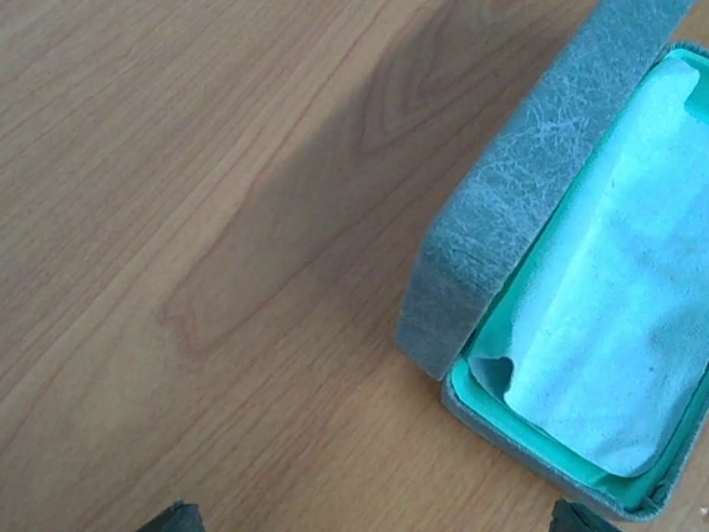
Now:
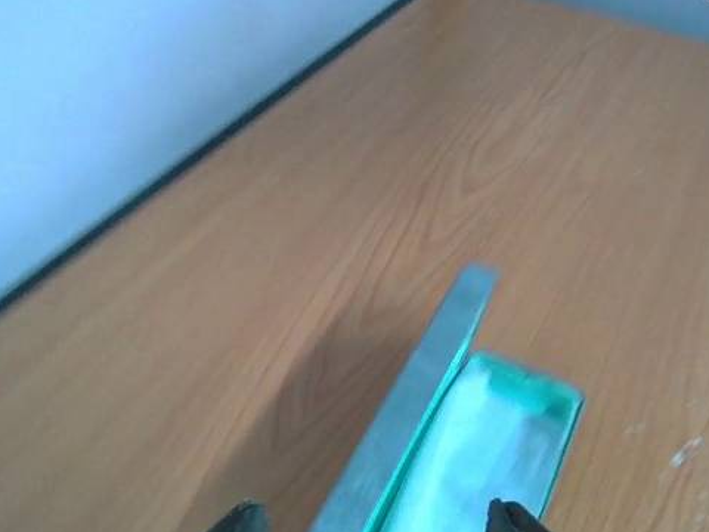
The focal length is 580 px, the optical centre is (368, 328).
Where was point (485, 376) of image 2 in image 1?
[688, 80]
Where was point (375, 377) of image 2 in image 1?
[513, 74]
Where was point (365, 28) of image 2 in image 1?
out of view
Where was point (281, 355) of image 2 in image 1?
[374, 29]
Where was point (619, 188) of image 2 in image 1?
out of view
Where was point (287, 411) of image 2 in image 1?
[379, 105]
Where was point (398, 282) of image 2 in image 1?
out of view
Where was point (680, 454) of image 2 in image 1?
out of view
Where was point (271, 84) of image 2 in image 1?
out of view
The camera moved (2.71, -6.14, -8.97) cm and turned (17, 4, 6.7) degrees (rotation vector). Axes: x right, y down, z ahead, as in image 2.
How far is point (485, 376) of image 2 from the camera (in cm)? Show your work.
Same point in image 1: (688, 80)
Lens distortion: small
Without the rotation = (688, 80) rotated by (-17, -4, -6.7) degrees = (596, 241)
Parallax in y = 241 - 376 = -135 px
Pixels from centre = 241 - 328 = -87 px
Depth = (focal length · move down - pixels from centre · move ahead) / parallax = (580 · (-6.14) - (-87) · (-8.97)) / (-135) = (-3561.2 - 780.39) / (-135) = -4341.59 / (-135) = 32.2 cm
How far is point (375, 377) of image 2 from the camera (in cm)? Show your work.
Same point in image 1: (513, 74)
Lens distortion: small
Without the rotation = (513, 74) rotated by (-17, -4, -6.7) degrees = (443, 251)
Parallax in y = 251 - 377 = -126 px
Pixels from centre = 251 - 328 = -77 px
Depth = (focal length · move down - pixels from centre · move ahead) / parallax = (580 · (-6.14) - (-77) · (-8.97)) / (-126) = (-3561.2 - 690.69) / (-126) = -4251.89 / (-126) = 33.7 cm
